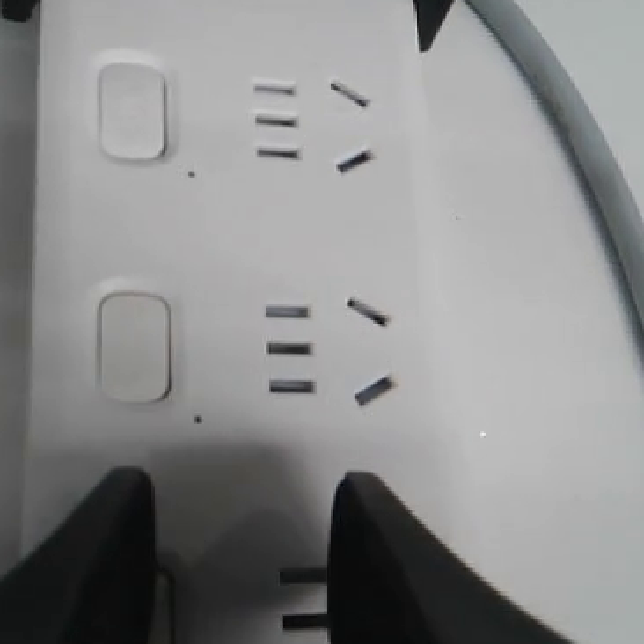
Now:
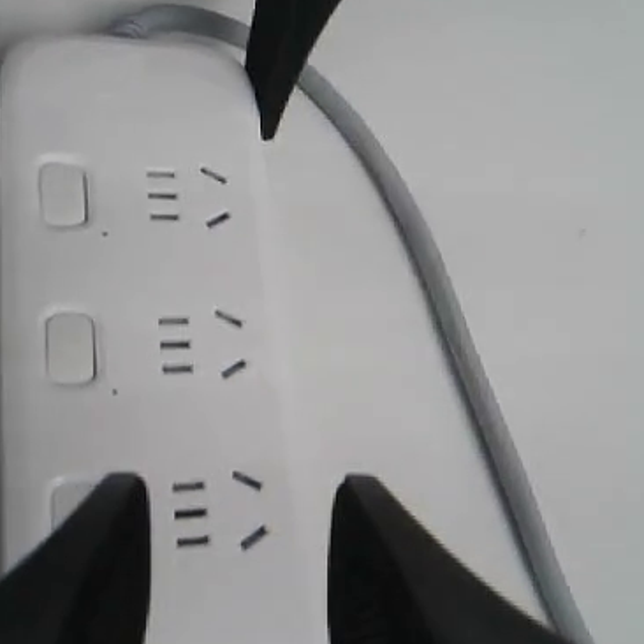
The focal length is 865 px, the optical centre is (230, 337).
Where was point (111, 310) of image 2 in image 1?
[196, 292]
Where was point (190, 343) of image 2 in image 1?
[311, 348]
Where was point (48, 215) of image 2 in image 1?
[109, 142]
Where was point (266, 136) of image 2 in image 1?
[424, 44]
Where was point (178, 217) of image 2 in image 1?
[297, 154]
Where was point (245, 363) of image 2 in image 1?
[391, 382]
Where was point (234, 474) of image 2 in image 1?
hidden
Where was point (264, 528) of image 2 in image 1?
hidden
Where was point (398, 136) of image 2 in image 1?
[588, 60]
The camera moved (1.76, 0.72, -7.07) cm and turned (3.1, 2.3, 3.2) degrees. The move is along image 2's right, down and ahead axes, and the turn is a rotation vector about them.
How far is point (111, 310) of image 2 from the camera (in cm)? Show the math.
In image 1: (196, 292)
Lens distortion: small
Without the rotation = (196, 292) rotated by (-3.1, -2.3, -3.2) degrees = (160, 342)
Parallax in x = 160 - 111 = 49 px
Pixels from centre = 160 - 230 = -70 px
Depth = (focal length * move right - pixels from centre * move ahead) / parallax = (865 * 1.76 - (-70) * (-7.07)) / 49 = (1522.4 - 494.9) / 49 = 1027.5 / 49 = 21.0 cm
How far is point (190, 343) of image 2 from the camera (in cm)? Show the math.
In image 1: (311, 348)
Lens distortion: small
Without the rotation = (311, 348) rotated by (-3.1, -2.3, -3.2) degrees = (278, 391)
Parallax in x = 278 - 190 = 88 px
Pixels from centre = 278 - 230 = 48 px
Depth = (focal length * move right - pixels from centre * move ahead) / parallax = (865 * 1.76 - 48 * (-7.07)) / 88 = (1522.4 - (-339.36)) / 88 = 1861.76 / 88 = 21.2 cm
